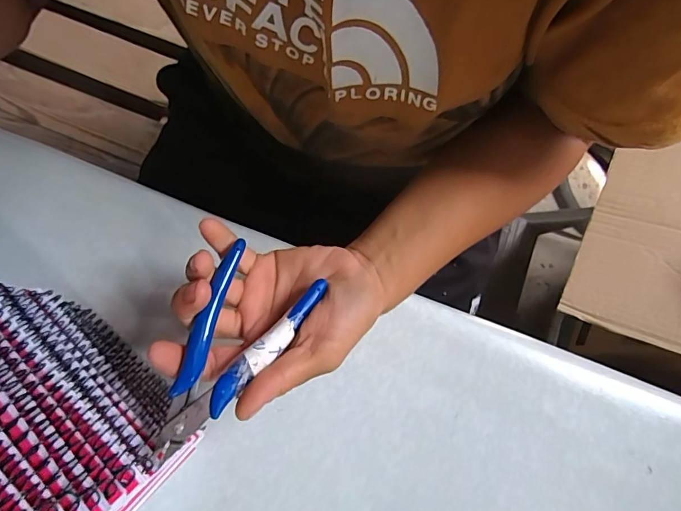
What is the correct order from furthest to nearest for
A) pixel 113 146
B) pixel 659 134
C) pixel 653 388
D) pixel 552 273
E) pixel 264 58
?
pixel 552 273 > pixel 113 146 > pixel 653 388 > pixel 264 58 > pixel 659 134

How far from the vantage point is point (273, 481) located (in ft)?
0.996

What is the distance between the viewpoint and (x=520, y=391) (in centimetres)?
31.5

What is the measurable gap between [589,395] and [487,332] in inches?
3.22

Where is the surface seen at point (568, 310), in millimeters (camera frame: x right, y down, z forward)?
(259, 63, 501)

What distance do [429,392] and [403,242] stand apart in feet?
0.364

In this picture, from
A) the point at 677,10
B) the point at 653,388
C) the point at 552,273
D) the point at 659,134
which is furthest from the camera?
the point at 552,273

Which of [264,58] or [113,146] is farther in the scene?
[113,146]

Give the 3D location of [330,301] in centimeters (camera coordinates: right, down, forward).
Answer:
(-0.6, 2.7, 25.6)

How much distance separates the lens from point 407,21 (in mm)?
233

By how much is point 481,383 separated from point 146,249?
26.6 cm

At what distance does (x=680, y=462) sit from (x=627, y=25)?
0.942 ft

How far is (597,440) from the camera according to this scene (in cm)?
31.0

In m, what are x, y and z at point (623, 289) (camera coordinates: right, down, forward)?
(0.314, 0.038, 0.490)

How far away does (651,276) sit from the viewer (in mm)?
484

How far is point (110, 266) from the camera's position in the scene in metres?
0.331

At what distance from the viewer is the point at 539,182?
1.004 feet

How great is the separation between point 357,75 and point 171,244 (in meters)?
0.185

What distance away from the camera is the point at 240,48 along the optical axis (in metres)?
0.289

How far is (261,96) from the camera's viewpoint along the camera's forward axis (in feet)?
1.064

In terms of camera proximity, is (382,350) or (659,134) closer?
(659,134)

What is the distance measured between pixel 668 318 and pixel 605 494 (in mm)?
252
